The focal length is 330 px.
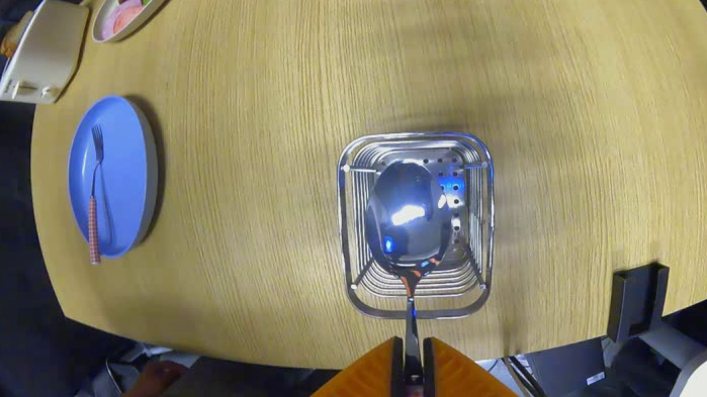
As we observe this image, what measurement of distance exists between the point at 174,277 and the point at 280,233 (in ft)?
0.56

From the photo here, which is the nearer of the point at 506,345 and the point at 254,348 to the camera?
the point at 506,345

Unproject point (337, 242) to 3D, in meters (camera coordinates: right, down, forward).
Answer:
(-0.014, 0.043, 0.281)

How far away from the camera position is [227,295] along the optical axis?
32.3 cm

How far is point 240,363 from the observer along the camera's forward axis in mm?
345

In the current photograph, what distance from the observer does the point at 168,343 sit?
0.37 metres

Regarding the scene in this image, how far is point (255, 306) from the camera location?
0.32 metres

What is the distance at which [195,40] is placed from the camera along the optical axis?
0.30m

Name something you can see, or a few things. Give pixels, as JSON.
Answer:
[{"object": "wire cutlery holder", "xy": [466, 296]}, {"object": "blue plate", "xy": [127, 165]}]

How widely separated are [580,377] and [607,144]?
65.5 centimetres

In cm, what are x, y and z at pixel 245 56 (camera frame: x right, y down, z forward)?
(-11.2, -15.8, 28.5)

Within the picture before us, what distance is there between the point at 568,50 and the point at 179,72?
1.270ft

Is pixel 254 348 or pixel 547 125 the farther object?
pixel 254 348

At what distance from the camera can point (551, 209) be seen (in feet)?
0.75

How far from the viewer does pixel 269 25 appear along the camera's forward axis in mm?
275

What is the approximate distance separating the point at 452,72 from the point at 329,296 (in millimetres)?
245

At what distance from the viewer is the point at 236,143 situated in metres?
0.30

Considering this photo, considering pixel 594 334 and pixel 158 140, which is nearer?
pixel 594 334
